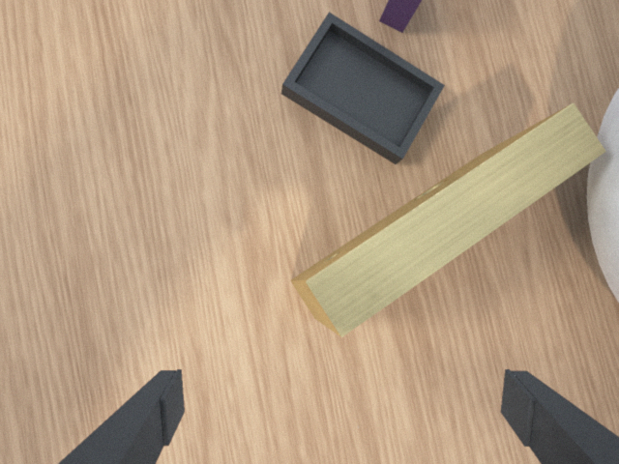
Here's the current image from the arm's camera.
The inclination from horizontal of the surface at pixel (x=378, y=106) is 0 degrees.
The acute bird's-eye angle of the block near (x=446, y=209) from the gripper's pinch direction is 33 degrees.
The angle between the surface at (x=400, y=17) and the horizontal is 90 degrees.
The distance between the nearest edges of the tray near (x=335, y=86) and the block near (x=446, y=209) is 2 cm.
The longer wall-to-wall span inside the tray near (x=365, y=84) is 7 cm.
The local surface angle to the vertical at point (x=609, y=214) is 15 degrees.
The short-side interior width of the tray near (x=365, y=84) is 4 cm.
